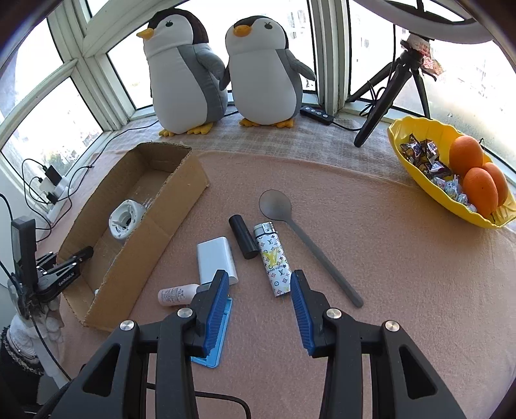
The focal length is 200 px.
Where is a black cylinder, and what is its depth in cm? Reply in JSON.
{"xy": [243, 237], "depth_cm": 21.1}
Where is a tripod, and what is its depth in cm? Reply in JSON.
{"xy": [387, 93], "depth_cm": 19.7}
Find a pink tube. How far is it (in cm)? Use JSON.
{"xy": [177, 295], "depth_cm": 17.7}
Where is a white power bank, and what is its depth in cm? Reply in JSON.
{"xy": [215, 259], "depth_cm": 19.3}
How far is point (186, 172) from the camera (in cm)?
22.6
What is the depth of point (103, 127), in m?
0.521
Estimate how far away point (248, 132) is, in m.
0.341
